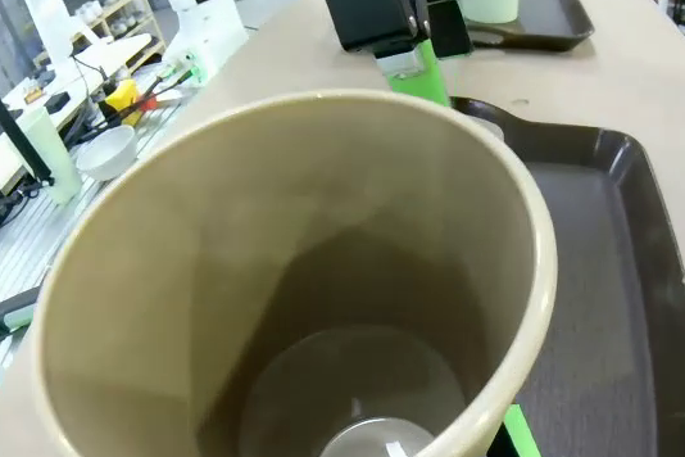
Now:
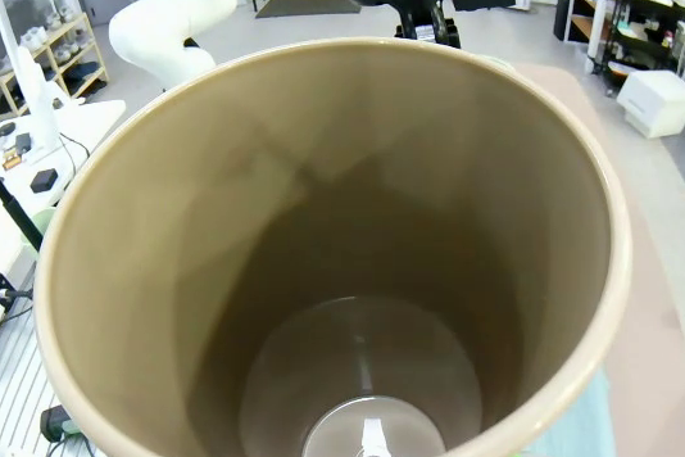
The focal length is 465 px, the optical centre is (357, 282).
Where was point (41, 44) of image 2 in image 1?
[96, 17]
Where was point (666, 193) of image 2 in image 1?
out of view
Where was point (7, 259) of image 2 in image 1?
[5, 174]
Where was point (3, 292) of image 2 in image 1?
out of view
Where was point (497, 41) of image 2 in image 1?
hidden
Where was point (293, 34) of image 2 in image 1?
hidden
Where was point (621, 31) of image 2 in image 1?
out of view
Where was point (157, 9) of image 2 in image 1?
out of view
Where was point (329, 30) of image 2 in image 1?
hidden
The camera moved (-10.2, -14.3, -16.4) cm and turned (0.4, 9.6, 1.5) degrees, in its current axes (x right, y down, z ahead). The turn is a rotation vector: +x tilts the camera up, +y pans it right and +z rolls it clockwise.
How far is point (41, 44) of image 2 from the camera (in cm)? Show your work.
In image 1: (96, 17)
Lens distortion: too large to triangulate
Depth by eye ~ 221.0 cm
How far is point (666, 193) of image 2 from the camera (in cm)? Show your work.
In image 1: out of view, so can't triangulate
Depth by eye ~ 189.0 cm
